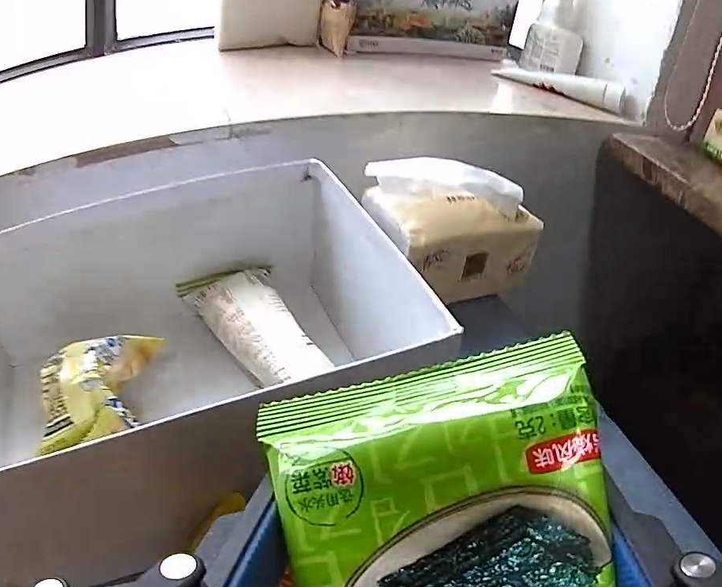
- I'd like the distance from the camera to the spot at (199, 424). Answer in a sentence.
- The photo places the spot at (199, 424) at a depth of 177 millimeters.
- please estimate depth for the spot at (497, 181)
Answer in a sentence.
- The spot at (497, 181) lies at roughly 383 millimeters from the camera.
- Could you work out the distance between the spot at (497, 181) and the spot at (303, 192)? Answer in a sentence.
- distance from the spot at (497, 181) to the spot at (303, 192) is roughly 156 millimeters
